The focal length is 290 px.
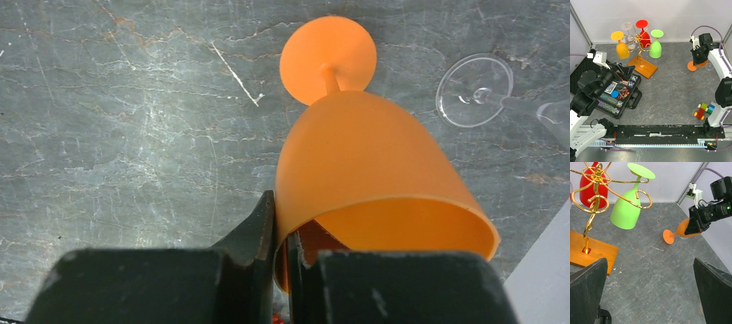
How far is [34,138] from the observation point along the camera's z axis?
0.945 feet

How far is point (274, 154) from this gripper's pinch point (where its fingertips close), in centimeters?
14.6

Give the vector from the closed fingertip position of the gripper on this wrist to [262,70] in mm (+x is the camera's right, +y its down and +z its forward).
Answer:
(-18, -100, 113)

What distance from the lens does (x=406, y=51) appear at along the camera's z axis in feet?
0.838

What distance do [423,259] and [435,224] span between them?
10.7 centimetres

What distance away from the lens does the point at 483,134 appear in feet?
0.932

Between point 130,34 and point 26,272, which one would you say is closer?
point 130,34

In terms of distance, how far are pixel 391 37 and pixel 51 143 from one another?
341 mm

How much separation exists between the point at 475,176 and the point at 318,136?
0.263 meters

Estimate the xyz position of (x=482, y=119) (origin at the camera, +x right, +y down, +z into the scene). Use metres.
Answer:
(0.191, -0.042, 0.277)

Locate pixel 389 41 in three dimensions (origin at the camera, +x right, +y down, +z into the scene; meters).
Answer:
(0.093, -0.106, 0.252)

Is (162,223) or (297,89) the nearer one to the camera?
(297,89)

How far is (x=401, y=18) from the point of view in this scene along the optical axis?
0.246m

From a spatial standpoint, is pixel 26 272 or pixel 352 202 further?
pixel 26 272

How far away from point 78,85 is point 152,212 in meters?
0.144

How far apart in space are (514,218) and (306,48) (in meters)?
0.299

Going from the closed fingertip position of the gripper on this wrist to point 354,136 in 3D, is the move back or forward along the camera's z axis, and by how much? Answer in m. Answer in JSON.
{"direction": "back", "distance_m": 0.041}

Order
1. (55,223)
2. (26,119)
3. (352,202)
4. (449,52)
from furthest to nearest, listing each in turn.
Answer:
(55,223) → (26,119) → (449,52) → (352,202)

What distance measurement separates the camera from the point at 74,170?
30.1 cm

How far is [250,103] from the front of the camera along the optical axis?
0.273m

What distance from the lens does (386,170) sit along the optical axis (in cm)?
9.3

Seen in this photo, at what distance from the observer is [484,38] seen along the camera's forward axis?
0.251 meters

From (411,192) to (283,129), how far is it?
205mm

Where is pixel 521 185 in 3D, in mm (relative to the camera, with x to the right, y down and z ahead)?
(251, 23, 304)

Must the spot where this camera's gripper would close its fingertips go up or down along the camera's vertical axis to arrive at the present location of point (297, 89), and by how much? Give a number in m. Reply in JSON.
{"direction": "up", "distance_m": 0.075}

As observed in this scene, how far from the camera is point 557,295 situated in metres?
0.337

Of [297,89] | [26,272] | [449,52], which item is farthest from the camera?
[26,272]
